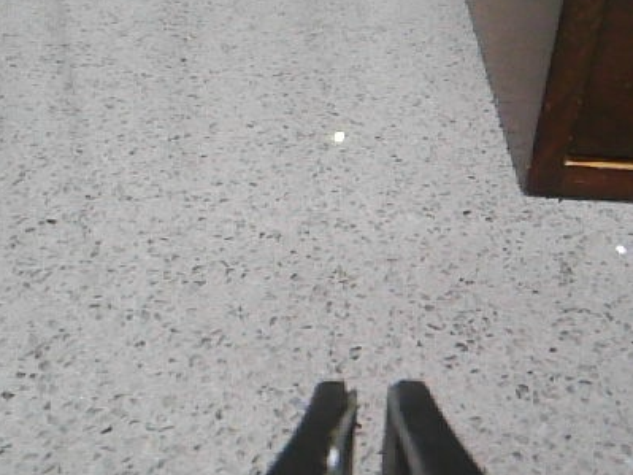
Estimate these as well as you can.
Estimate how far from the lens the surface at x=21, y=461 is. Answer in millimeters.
Roughly 164mm from the viewpoint.
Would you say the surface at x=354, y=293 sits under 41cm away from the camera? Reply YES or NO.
YES
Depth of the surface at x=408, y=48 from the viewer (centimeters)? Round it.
Estimated at 35cm.
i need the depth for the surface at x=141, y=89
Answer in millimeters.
305mm or so.
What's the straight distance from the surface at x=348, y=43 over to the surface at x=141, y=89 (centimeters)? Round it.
approx 10cm
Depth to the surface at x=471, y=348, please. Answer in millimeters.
192mm from the camera.
